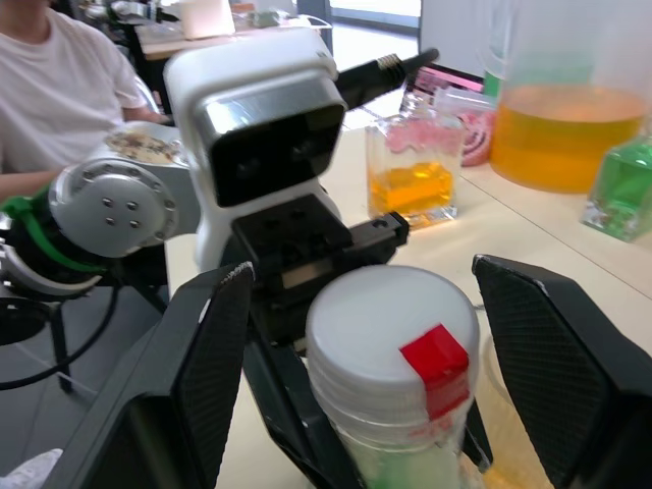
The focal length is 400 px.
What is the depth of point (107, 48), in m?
0.961
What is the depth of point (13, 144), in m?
0.850
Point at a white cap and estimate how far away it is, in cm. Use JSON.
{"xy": [381, 308], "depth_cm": 8.8}
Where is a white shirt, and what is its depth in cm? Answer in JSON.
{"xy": [66, 87], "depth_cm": 89.2}
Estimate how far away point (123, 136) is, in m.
0.215
